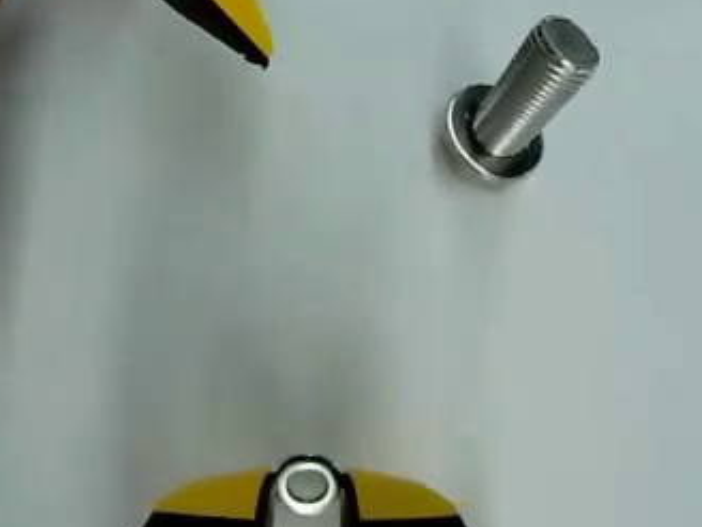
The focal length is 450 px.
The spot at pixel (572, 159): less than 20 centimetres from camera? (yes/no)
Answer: Yes
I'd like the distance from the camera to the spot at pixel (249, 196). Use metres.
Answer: 0.144 metres
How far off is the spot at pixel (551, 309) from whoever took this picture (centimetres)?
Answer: 14.8 centimetres
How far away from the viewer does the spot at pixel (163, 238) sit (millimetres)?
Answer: 137 millimetres
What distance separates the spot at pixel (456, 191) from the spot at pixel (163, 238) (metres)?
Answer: 0.099 metres
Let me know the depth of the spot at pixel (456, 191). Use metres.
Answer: 0.152 metres
